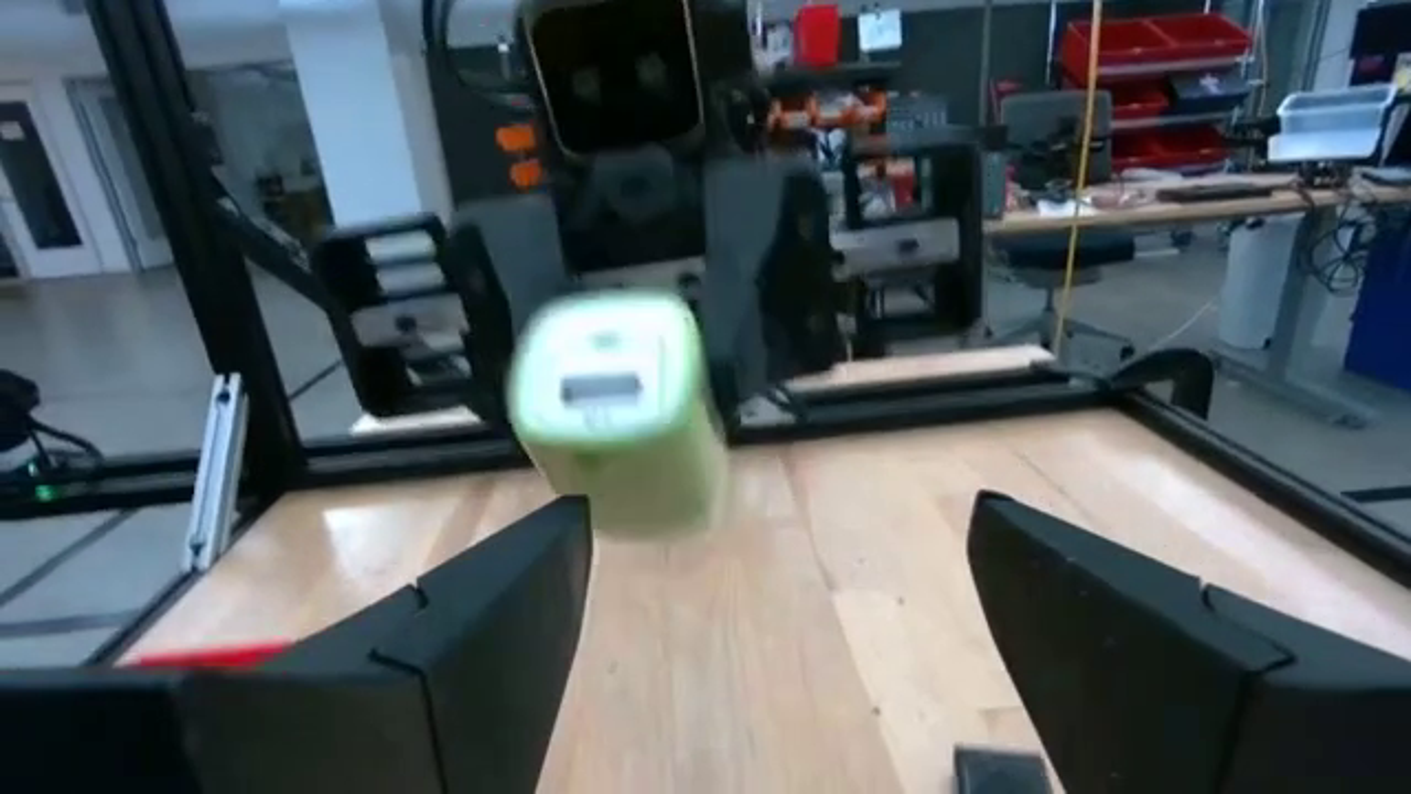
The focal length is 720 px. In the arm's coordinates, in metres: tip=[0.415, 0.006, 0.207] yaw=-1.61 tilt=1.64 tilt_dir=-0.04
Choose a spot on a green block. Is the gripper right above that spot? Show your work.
Green block: at (618, 417)
Going straight down, the gripper lands: below the picture
Error right in the picture ≈ -0.021 m
Error up in the picture ≈ -0.003 m
Picture right, in the arm's axes = (cos(yaw), sin(yaw)) = (cos(-1.61), sin(-1.61)) = (-0.039, -0.999)
Picture up, in the arm's axes = (-sin(yaw), cos(yaw)) = (0.999, -0.039)
Move = error right × picture right + error up × picture up = -0.021 × (-0.039, -0.999) + (-0.003) × (0.999, -0.039) = (-0.002, 0.021) m
Target = tip + move = (0.415, 0.006) + (-0.002, 0.021) = (0.413, 0.027) m
Distance to move = √((-0.002)² + 0.021²) = 0.021 m
Lined up (within 0.02 m)? 0.021 ≥ 0.02, so no
